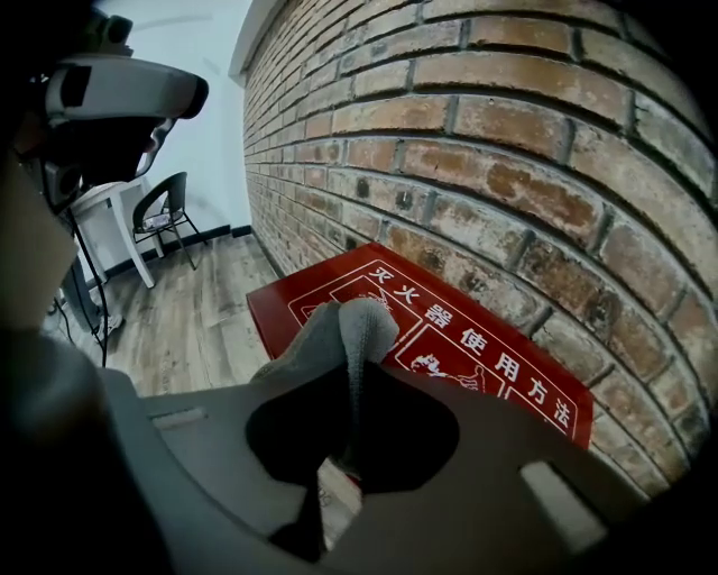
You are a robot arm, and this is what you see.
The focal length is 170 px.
**Question:** What's the z-distance of the spot at (404, 306) from the camera? Roughly is fine.
**Answer:** It's roughly 16 centimetres from the lens.

**Question:** Which lies at a shorter distance from the camera: the spot at (406, 355) or the spot at (233, 317)?
**Answer:** That's the spot at (406, 355).

**Question:** How far does the camera sit from the spot at (334, 262)? Roughly is fine.
**Answer:** 21 centimetres, roughly.

**Question:** Would you say the spot at (403, 180) or the spot at (330, 206) is farther from the camera?
**Answer:** Farther: the spot at (330, 206)

